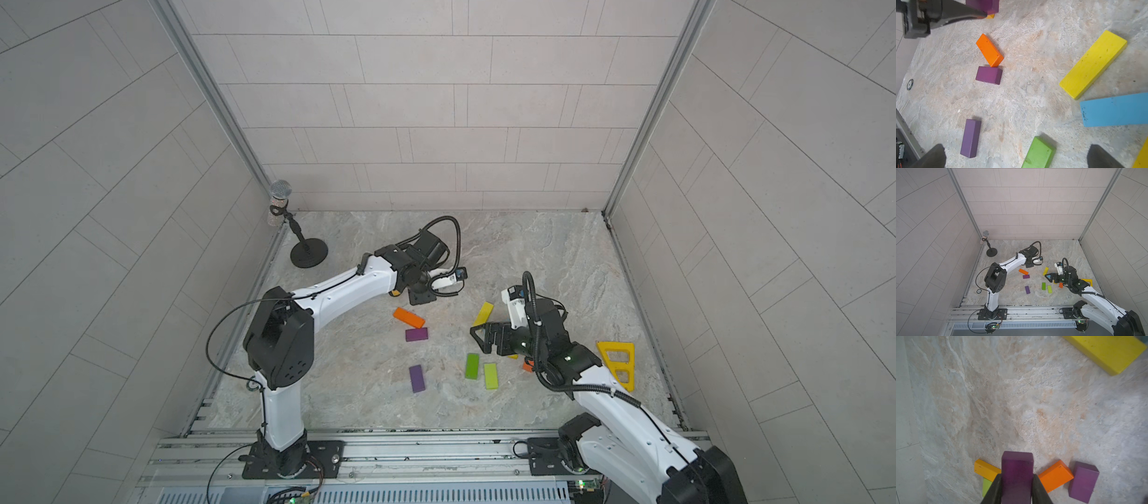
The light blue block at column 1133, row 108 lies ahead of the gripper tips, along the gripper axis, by 59 millimeters.
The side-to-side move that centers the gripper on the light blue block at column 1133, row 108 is 123 millimeters to the right.
